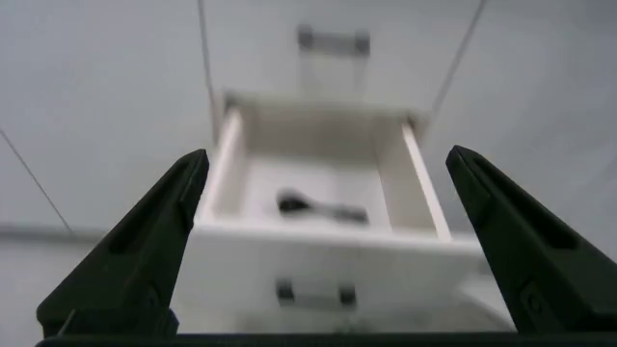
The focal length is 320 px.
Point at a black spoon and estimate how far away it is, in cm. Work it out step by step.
Position in the image: (318, 208)
Edge pixels: (277, 201), (365, 211)
Span in the image = √((365 - 277)² + (211 - 201)²) = 89 px
Physical span ≈ 16.9 cm
Distance = focal length × physical span / span in the image = 320 × 16.9 / 89 = 60.8 cm
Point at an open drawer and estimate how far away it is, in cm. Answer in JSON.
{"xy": [323, 260], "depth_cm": 35.3}
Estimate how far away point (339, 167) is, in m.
0.684
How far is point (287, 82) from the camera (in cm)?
50.4
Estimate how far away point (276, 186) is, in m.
0.624
